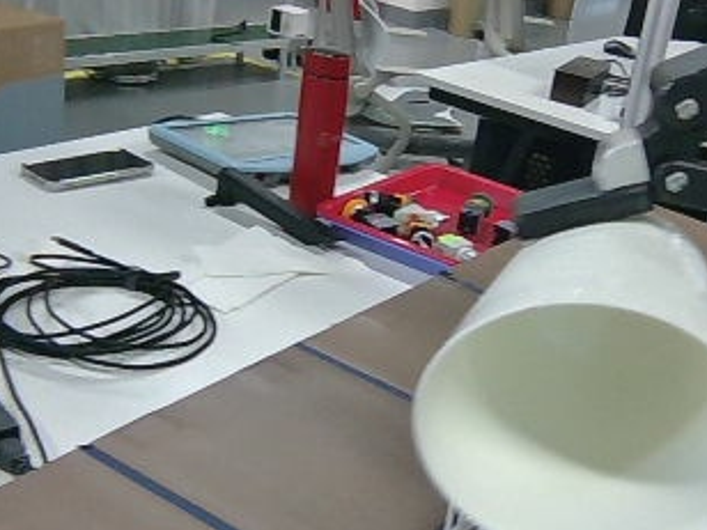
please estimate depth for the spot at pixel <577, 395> The depth is 28.6cm.
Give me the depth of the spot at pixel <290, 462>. The camera is 79.4cm from the spot at pixel <290, 462>.
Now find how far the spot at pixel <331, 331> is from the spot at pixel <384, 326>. My estimate is 5.5cm.
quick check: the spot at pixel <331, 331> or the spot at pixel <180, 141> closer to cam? That's the spot at pixel <331, 331>.
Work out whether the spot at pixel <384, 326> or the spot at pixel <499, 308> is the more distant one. It would be the spot at pixel <384, 326>.
